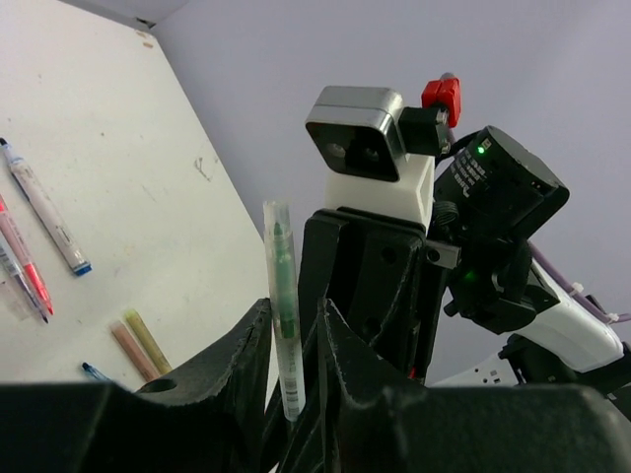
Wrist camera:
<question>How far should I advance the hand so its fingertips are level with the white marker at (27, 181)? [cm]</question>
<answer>18.7 centimeters in the pointing direction.</answer>
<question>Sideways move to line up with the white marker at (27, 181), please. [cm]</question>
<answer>Maybe 25.4 centimeters left.</answer>
